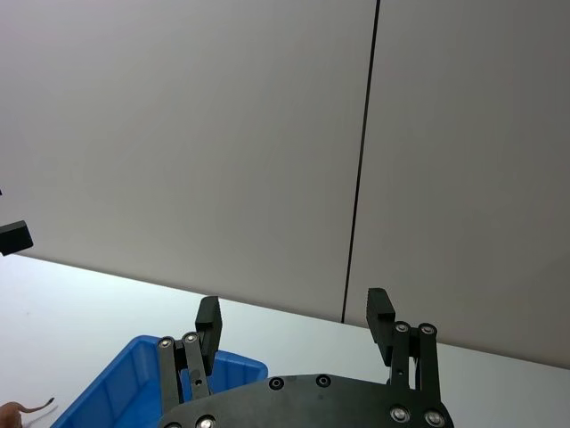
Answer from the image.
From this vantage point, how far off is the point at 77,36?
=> 52.9 cm
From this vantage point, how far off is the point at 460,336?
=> 52.8 cm
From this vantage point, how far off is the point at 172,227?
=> 61.0 cm
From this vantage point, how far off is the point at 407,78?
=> 42.4 cm
